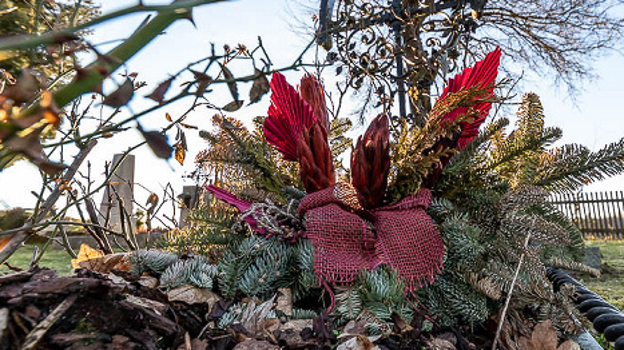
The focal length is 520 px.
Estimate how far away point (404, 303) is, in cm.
49.7
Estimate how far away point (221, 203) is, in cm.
63.6
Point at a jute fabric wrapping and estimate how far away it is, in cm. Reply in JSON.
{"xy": [372, 239], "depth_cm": 51.6}
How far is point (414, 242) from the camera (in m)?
0.485
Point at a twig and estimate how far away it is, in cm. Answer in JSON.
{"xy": [511, 290], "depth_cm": 45.7}
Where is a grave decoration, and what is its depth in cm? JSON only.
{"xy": [392, 210], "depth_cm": 53.9}
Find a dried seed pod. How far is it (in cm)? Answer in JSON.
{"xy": [372, 162], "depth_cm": 56.2}
